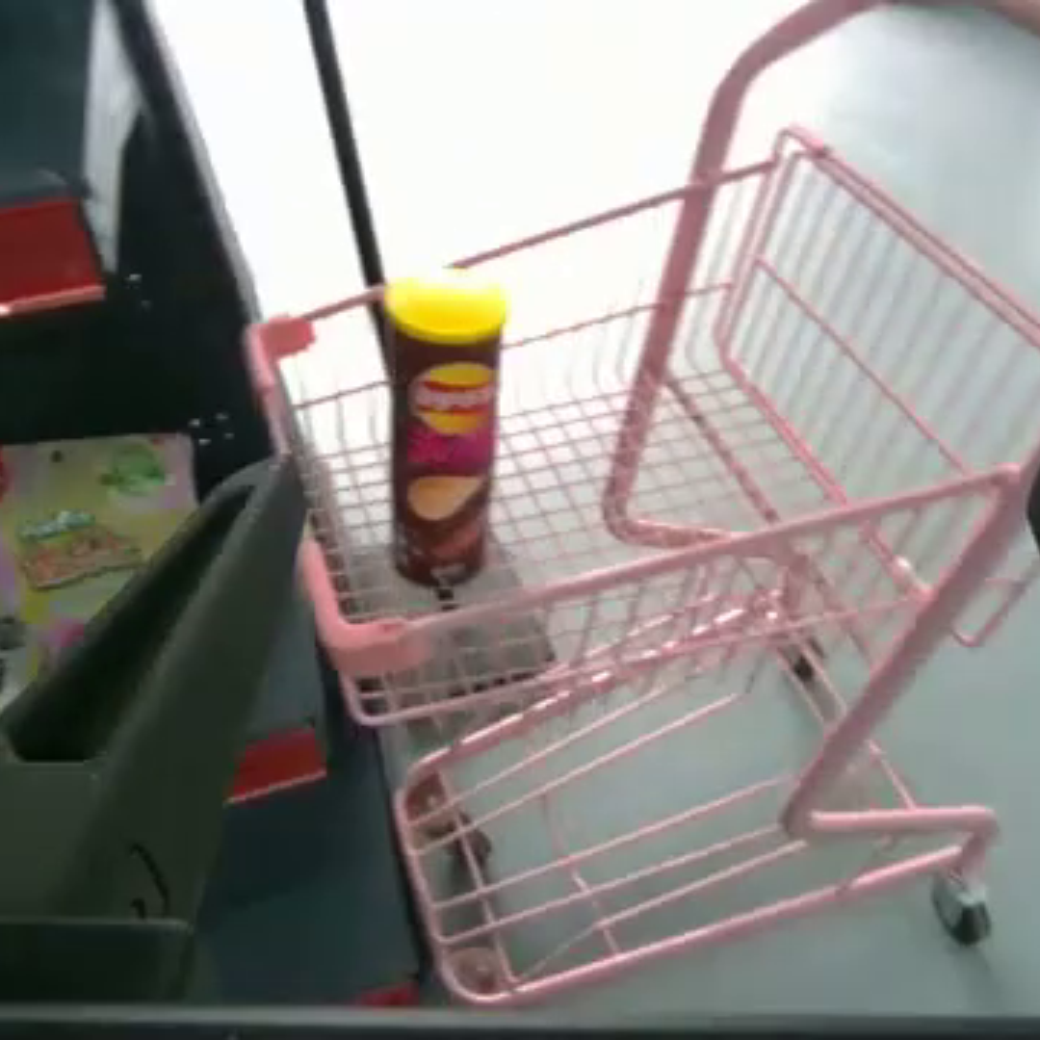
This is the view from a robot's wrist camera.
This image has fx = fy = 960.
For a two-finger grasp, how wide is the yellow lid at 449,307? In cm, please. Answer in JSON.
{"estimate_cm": 6.7}
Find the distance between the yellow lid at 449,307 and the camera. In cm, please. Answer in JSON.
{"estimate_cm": 53.7}
